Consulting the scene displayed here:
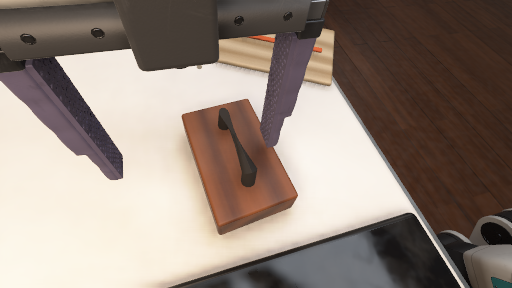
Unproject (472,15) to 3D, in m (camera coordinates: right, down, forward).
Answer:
(2.084, -1.237, 2.434)

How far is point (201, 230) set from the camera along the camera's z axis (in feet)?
0.802

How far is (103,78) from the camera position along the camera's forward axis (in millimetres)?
341

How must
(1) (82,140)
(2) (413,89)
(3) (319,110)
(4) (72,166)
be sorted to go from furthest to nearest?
(2) (413,89)
(3) (319,110)
(4) (72,166)
(1) (82,140)

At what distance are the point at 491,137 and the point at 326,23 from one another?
4.648 ft

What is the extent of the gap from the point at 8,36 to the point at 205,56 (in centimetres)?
7.2

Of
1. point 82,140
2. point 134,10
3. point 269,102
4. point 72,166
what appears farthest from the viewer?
point 72,166

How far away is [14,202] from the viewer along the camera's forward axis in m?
0.243

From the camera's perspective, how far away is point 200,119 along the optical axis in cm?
27.5

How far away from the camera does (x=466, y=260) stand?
2.044 feet

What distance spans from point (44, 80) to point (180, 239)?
0.170m

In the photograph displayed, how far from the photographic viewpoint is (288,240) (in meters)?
0.247

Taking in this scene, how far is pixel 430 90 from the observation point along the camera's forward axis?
1770mm

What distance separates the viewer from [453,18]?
2367 mm

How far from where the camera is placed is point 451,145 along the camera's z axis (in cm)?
151.0

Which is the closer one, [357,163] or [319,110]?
[357,163]

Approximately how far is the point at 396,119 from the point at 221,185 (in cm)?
164.2

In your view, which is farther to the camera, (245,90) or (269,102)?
(245,90)

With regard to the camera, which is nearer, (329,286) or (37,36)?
(37,36)

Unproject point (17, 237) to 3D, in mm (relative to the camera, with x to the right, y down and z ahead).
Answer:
(-214, 84, 227)

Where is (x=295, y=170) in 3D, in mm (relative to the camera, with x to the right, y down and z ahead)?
(45, 30, 290)

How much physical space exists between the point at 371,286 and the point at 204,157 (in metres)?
0.188

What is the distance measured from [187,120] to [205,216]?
0.103m
